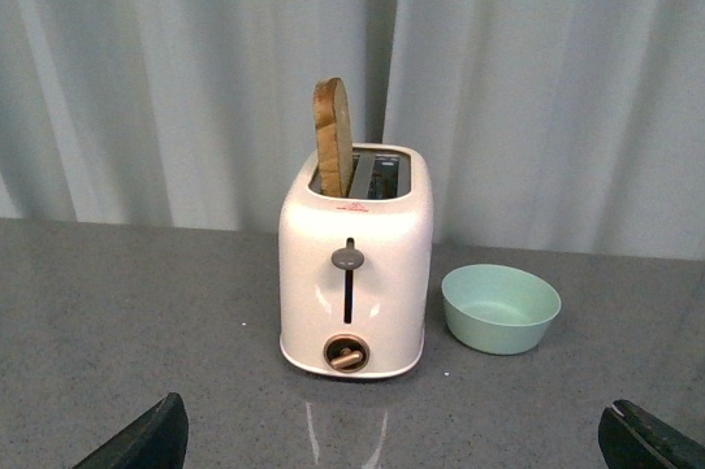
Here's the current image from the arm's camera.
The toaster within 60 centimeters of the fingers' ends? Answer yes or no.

Yes

